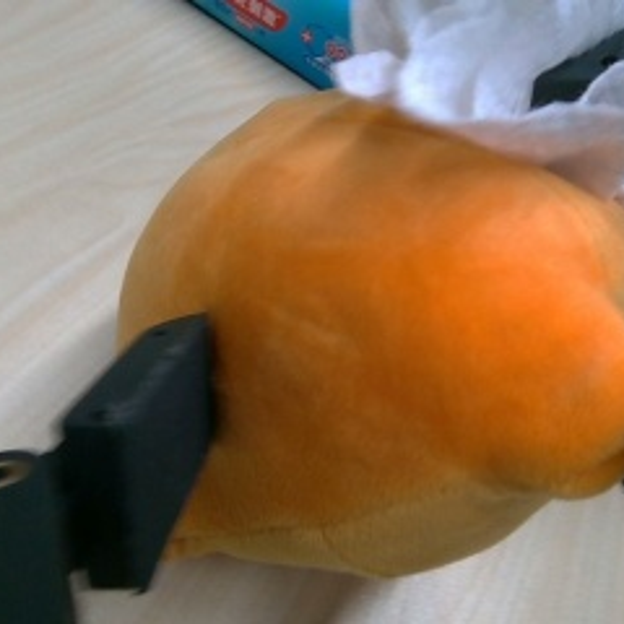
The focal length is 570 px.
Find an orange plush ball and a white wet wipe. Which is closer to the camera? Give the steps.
Orange plush ball: at (386, 352), depth ≈ 7.3 cm
White wet wipe: at (508, 71), depth ≈ 10.3 cm
Comparison: 7.3 < 10.3
Answer: orange plush ball
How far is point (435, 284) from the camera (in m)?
0.07
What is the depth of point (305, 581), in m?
0.15
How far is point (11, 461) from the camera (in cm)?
6.2
